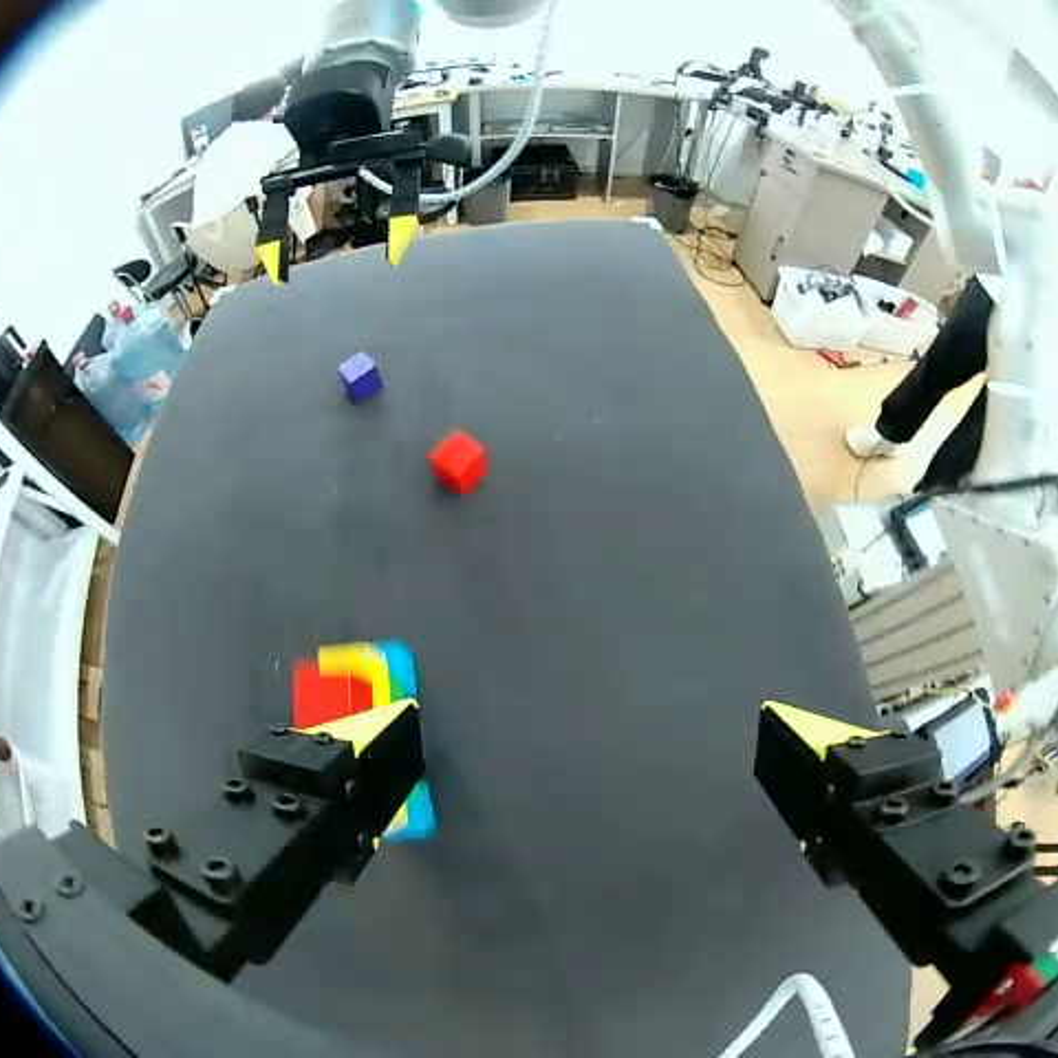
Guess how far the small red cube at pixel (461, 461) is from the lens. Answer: Approx. 33.2 centimeters.
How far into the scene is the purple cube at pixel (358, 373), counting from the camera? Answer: Approx. 36.5 centimeters.
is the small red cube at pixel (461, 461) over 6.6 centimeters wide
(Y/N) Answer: N.
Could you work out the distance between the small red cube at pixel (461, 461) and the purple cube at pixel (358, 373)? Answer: Approx. 15.1 centimeters.
